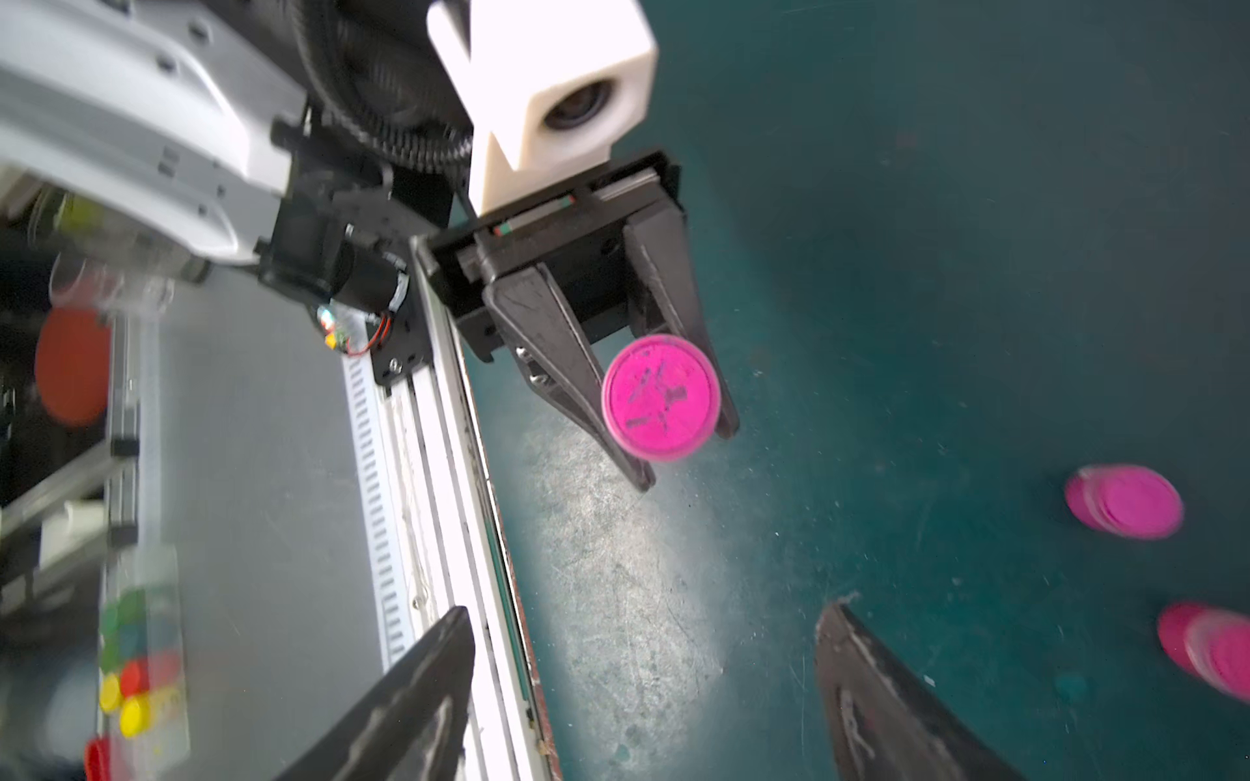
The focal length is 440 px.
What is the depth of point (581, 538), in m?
0.364
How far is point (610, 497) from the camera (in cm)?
36.3
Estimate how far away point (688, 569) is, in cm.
33.1
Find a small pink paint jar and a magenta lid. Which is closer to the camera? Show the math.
Small pink paint jar: pixel (1122, 497), depth ≈ 23.2 cm
Magenta lid: pixel (661, 386), depth ≈ 11.9 cm
Comparison: 11.9 < 23.2
Answer: magenta lid
